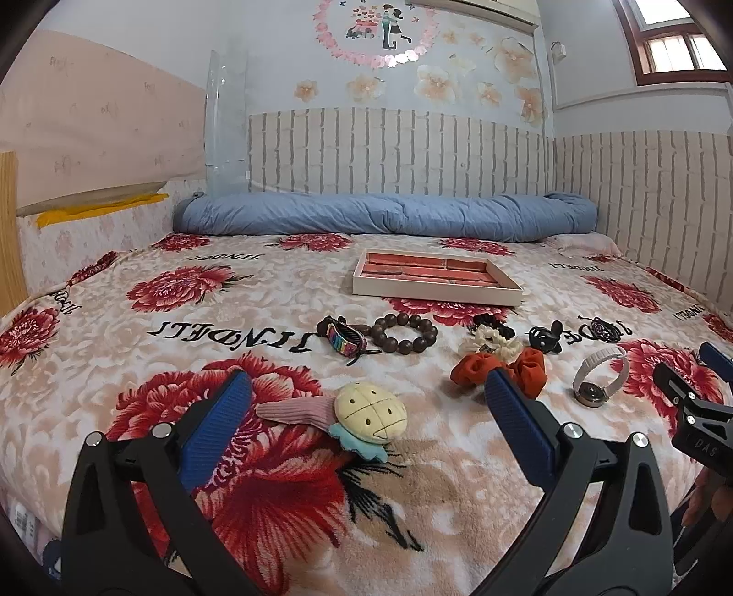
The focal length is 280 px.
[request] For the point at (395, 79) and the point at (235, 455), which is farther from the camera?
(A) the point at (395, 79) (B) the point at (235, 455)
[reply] A
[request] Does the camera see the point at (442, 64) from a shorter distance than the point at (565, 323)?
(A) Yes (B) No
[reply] B
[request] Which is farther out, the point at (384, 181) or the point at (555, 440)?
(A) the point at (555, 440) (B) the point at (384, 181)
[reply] B
